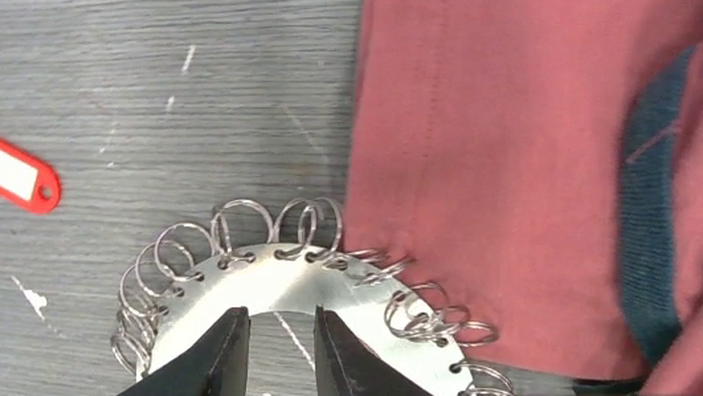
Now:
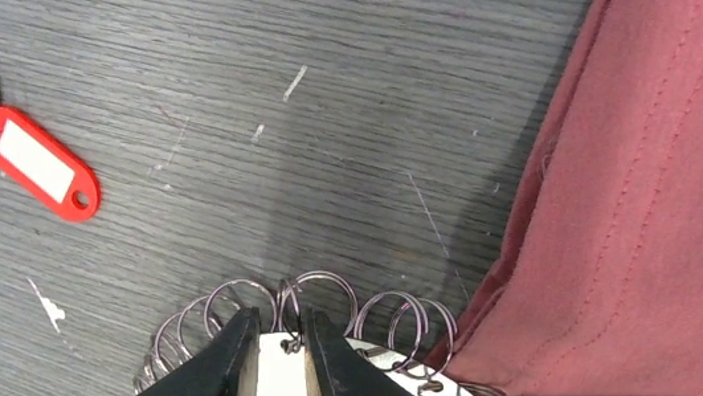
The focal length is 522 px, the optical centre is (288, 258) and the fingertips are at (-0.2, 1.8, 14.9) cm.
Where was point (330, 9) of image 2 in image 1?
[201, 0]
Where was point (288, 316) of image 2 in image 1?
[221, 241]
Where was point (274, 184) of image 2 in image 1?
[190, 141]
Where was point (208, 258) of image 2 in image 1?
[152, 216]
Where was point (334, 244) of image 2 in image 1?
[243, 176]
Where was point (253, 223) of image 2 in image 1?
[180, 176]
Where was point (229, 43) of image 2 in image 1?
[137, 41]
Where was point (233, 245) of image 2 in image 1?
[169, 199]
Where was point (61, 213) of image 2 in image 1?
[31, 210]
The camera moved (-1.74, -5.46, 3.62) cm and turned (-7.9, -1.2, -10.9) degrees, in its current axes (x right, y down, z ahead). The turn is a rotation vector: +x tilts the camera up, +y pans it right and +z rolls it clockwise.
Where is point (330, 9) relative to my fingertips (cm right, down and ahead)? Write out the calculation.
In image 1: (201, 0)
Lens distortion: small
Without the rotation = (201, 0) rotated by (7.9, 1.2, 10.9) degrees = (267, -108)
Disparity in y = -108 - 9 = -117 px
Pixels from centre = -108 - 258 = -366 px
Depth = (focal length * move down - pixels from centre * move ahead) / disparity = (522 * (-5.46) - (-366) * 3.62) / (-117) = (-2850.12 - (-1324.92)) / (-117) = -1525.2 / (-117) = 13.0 cm
Right of the camera = (x - centre x) * depth / focal length = (330 - 288) * 13.0 / 522 = 1.0 cm
Down from the camera = (y - centre y) * depth / focal length = (9 - 258) * 13.0 / 522 = -6.2 cm
From the fingertips = (right, down, depth) - fingertips = (1.0, -6.2, 13.0) - (-0.2, 1.8, 14.9) = (1.2, -8.0, -1.9) cm
Between the fingers? no
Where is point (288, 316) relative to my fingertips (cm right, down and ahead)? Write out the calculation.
In image 1: (221, 241)
Lens distortion: small
Without the rotation = (221, 241) rotated by (7.9, 1.2, 10.9) degrees = (242, 157)
Disparity in y = 157 - 316 = -159 px
Pixels from centre = 157 - 258 = -101 px
Depth = (focal length * move down - pixels from centre * move ahead) / disparity = (522 * (-5.46) - (-101) * 3.62) / (-159) = (-2850.12 - (-365.62)) / (-159) = -2484.5 / (-159) = 15.6 cm
Right of the camera = (x - centre x) * depth / focal length = (288 - 288) * 15.6 / 522 = 0.0 cm
Down from the camera = (y - centre y) * depth / focal length = (316 - 258) * 15.6 / 522 = 1.7 cm
From the fingertips = (right, down, depth) - fingertips = (0.0, 1.7, 15.6) - (-0.2, 1.8, 14.9) = (0.2, -0.1, 0.7) cm
Between the fingers? yes
